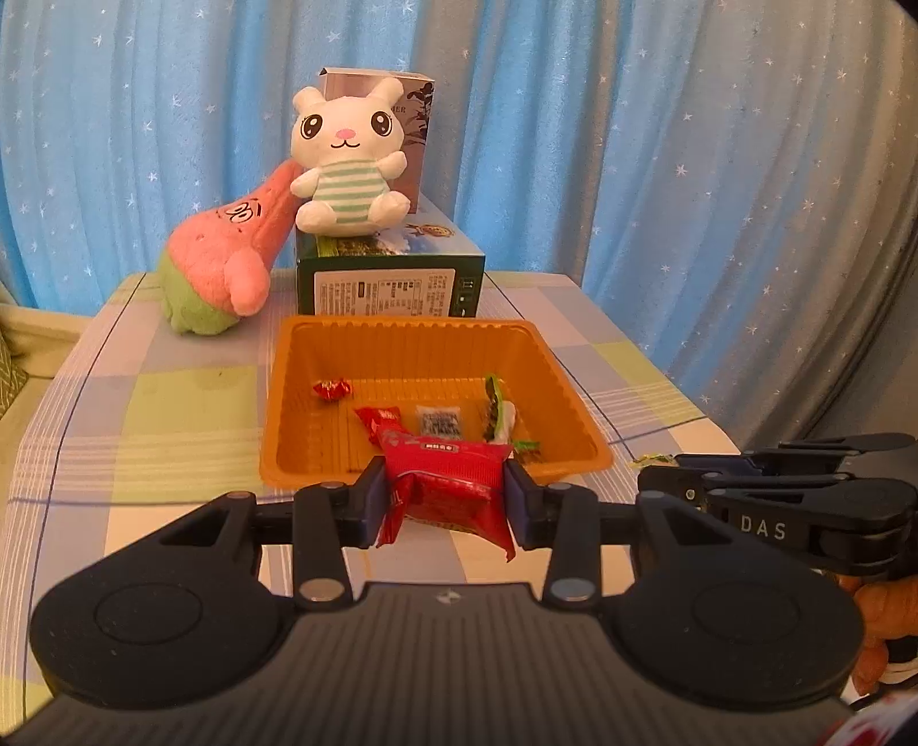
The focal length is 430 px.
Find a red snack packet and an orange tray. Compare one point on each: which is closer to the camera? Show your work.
Red snack packet: at (330, 389), depth ≈ 40.2 cm
Orange tray: at (403, 364), depth ≈ 45.2 cm
Comparison: 40.2 < 45.2
Closer to the camera: red snack packet
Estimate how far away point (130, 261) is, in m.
0.76
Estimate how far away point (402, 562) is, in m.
0.30
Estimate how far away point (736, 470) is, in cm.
17.4
